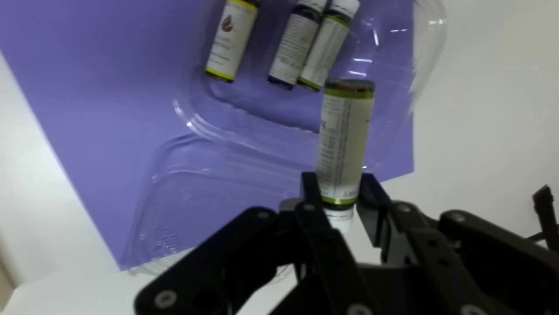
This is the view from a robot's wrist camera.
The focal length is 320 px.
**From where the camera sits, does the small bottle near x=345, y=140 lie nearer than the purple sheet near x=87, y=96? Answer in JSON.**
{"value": true}

